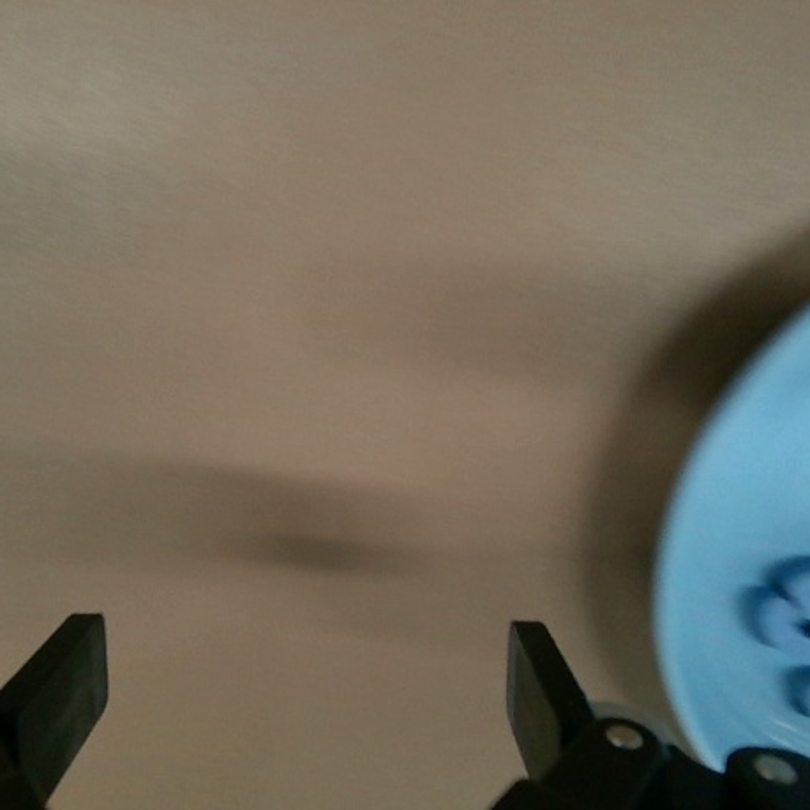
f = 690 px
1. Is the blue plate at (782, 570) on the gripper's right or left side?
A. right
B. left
A
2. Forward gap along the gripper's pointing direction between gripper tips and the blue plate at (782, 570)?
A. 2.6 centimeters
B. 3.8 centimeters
B
